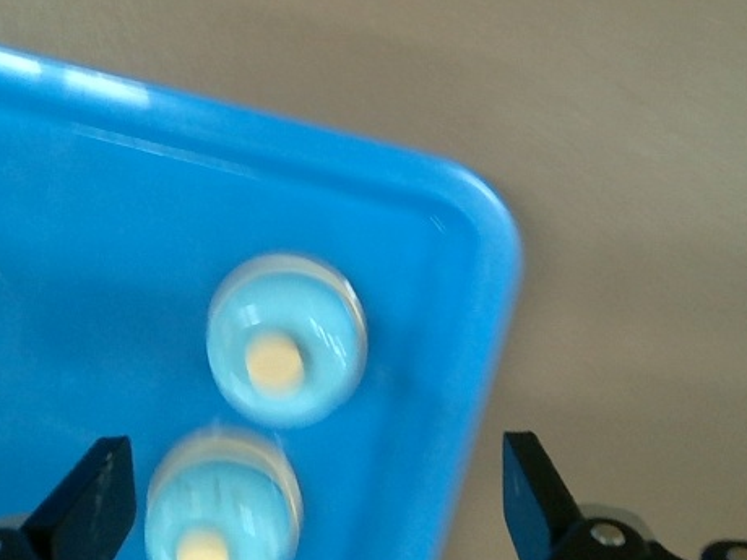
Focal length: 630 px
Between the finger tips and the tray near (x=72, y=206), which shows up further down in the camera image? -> the finger tips
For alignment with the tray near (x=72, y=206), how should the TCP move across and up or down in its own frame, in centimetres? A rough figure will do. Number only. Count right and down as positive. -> -11, -5
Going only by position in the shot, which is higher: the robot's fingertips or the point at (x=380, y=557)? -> the robot's fingertips
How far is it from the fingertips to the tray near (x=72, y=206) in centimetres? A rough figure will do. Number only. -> 16
